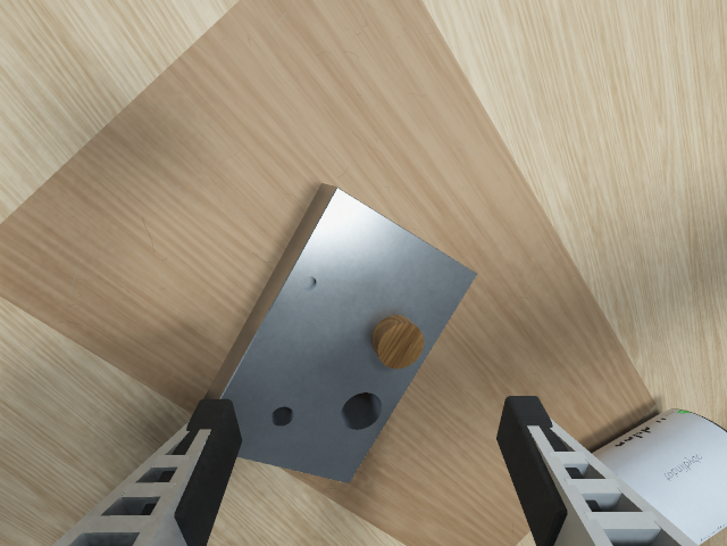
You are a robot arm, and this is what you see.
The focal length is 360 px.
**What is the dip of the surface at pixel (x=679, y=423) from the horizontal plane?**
~76°

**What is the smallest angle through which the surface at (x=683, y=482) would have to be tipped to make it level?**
~56°

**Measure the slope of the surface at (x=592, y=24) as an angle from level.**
~0°

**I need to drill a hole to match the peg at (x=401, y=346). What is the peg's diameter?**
~2.3 cm

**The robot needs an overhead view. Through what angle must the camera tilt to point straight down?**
~24°

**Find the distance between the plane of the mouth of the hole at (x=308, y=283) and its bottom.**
~0.5 cm

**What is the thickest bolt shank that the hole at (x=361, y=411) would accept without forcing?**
~2.1 cm

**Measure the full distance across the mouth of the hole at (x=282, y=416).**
~1.0 cm

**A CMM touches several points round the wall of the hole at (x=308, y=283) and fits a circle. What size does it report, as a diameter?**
~0.7 cm

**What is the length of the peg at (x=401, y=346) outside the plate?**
~1.0 cm

